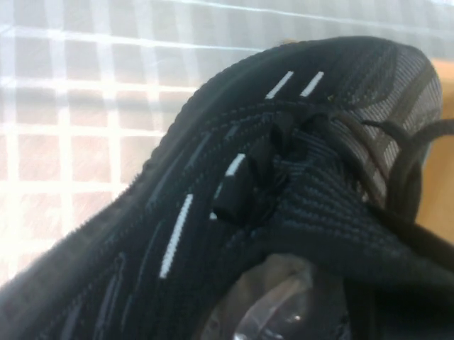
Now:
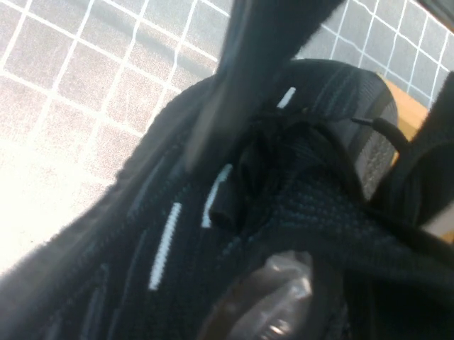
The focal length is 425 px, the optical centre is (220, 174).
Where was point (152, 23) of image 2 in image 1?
[77, 79]
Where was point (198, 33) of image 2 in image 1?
[125, 68]
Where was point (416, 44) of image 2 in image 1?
out of view
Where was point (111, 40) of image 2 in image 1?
[45, 113]
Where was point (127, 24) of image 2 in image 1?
[54, 91]
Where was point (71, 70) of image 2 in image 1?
[20, 157]
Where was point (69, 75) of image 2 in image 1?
[20, 163]
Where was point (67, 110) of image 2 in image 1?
[33, 195]
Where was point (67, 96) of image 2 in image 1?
[27, 183]
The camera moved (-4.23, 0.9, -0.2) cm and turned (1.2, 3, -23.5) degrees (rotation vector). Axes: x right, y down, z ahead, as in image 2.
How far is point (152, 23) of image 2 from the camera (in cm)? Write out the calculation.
Match in image 1: (77, 79)
Lens distortion: small
With the camera's turn undone = (77, 79) rotated by (-1.2, -3, 23.5) degrees = (102, 33)
Parallax in x = 102 - 152 = -50 px
Pixels from centre = 102 - 220 = -118 px
Depth = (focal length * move right - pixels from centre * move ahead) / parallax = (425 * (-4.23) - (-118) * (-0.2)) / (-50) = (-1797.75 - 23.6) / (-50) = -1821.35 / (-50) = 36.4 cm
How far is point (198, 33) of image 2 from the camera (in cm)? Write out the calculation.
Match in image 1: (125, 68)
Lens distortion: small
With the camera's turn undone = (125, 68) rotated by (-1.2, -3, 23.5) degrees = (151, 42)
Parallax in x = 151 - 198 = -47 px
Pixels from centre = 151 - 220 = -69 px
Depth = (focal length * move right - pixels from centre * move ahead) / parallax = (425 * (-4.23) - (-69) * (-0.2)) / (-47) = (-1797.75 - 13.8) / (-47) = -1811.55 / (-47) = 38.5 cm
